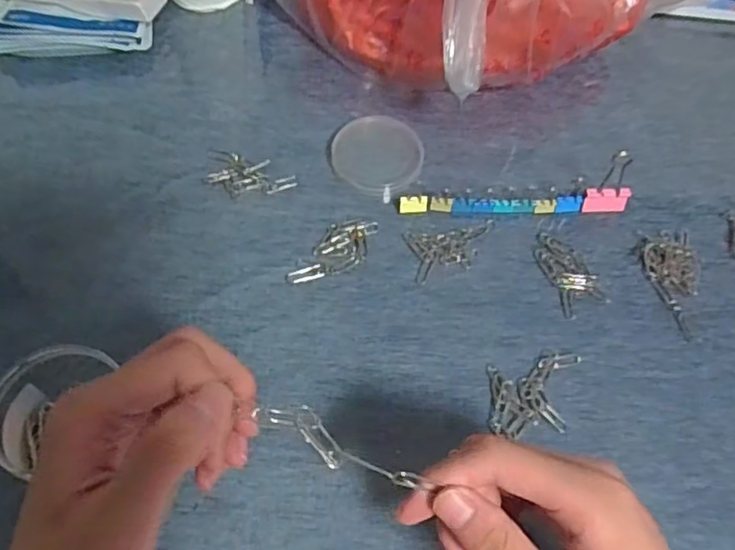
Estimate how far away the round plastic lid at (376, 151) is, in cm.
45.7
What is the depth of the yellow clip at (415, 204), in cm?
43.7
